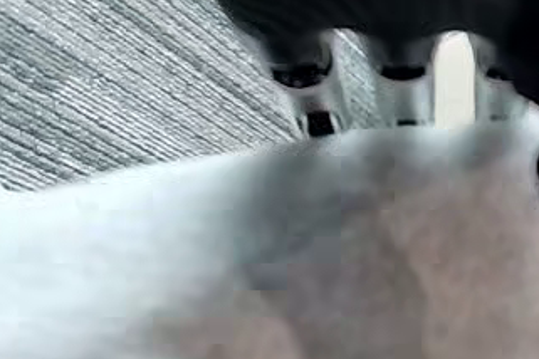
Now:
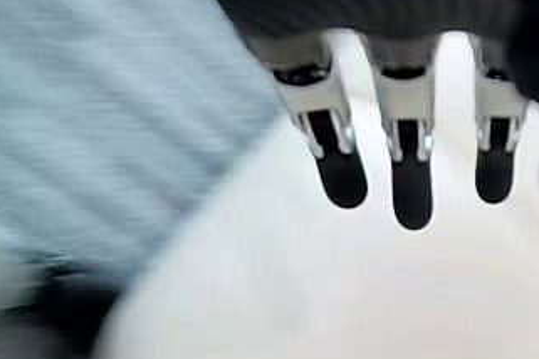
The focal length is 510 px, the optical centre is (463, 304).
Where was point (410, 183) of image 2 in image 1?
moved
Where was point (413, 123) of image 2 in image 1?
on the gripper
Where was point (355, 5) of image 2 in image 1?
on the gripper
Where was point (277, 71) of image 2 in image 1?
on the gripper
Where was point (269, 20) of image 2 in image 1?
on the gripper
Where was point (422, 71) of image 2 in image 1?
on the gripper
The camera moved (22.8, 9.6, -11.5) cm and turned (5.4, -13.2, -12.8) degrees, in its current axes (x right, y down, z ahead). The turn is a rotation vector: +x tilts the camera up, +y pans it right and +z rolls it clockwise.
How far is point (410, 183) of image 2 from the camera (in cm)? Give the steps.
Match in image 1: it moved, so can't triangulate
Depth ≈ 16.4 cm
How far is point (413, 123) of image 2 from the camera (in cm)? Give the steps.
Match in image 1: it moves with the camera, so can't triangulate
Depth ≈ 15.0 cm
